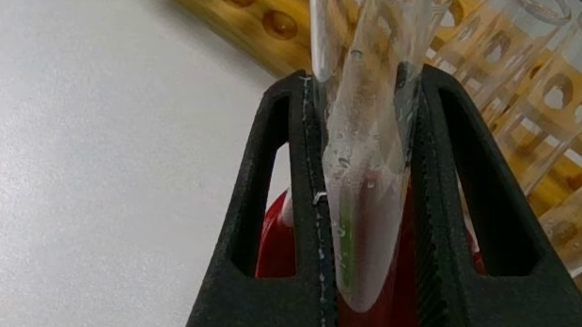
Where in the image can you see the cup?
[275,236]

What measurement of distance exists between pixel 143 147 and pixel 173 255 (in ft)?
0.170

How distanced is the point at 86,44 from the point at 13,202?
0.281 ft

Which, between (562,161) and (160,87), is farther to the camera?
(562,161)

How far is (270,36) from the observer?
31.3 cm

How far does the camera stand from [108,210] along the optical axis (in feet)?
0.865

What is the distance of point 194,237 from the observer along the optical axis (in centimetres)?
27.0

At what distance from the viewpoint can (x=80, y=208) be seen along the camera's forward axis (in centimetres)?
26.0

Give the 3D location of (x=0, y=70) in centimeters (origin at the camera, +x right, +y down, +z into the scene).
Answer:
(-13.0, -4.2, 27.6)

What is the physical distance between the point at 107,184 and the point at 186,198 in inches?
1.35

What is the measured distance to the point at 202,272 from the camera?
0.264 m

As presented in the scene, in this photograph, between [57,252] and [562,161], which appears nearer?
[57,252]

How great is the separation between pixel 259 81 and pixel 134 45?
0.211ft

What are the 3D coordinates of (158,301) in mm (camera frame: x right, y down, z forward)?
(-53, 55, 254)

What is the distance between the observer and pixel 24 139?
0.871 feet

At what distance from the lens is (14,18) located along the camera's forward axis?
0.950ft

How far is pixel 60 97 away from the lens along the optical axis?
11.00 inches

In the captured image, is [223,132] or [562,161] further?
[562,161]

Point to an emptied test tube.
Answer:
(369,53)
